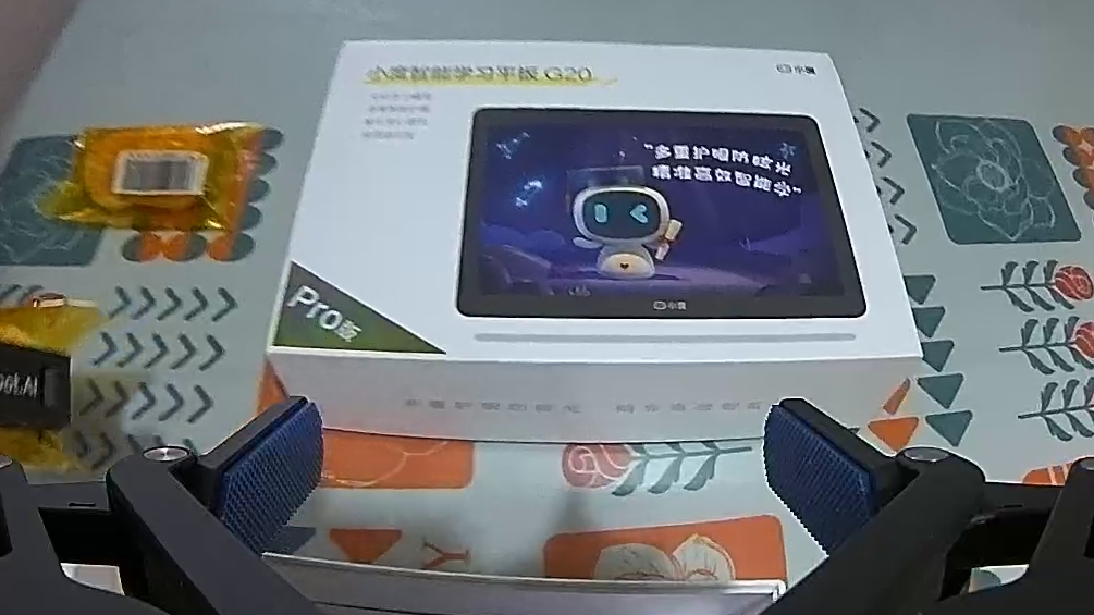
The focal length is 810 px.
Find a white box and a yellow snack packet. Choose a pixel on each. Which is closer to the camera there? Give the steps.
White box: pixel (488, 268), depth ≈ 30.9 cm
Yellow snack packet: pixel (155, 175), depth ≈ 38.5 cm
Compare the depths: 30.9 < 38.5
Closer to the camera: white box
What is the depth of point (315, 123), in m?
0.455
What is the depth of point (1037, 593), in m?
0.056
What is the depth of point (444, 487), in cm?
32.5
